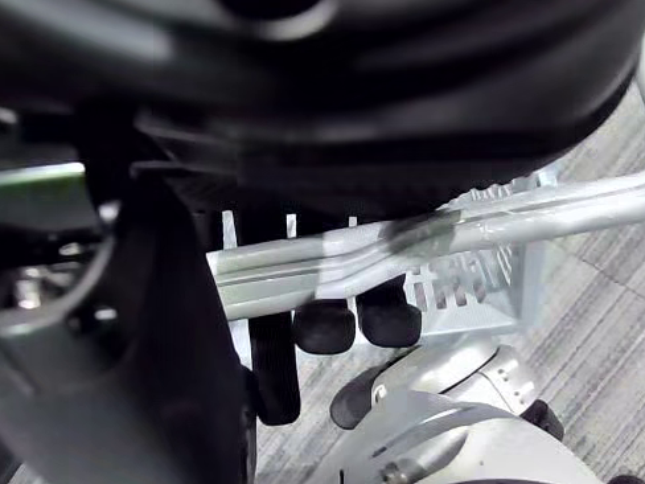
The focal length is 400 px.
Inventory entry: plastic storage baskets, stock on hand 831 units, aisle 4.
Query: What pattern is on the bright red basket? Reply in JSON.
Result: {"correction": "The basket is not bright red; it is pale white or light blue, with slotted openings."}
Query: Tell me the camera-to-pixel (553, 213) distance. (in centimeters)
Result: 10.7
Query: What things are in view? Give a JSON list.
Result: ["black robot hand parts", "long pale shiny packet or strip", "slotted plastic basket", "white and grey robot part", "grey wood-look floor"]
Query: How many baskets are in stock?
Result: 831 units
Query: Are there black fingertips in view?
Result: Yes, black fingertips are visible.
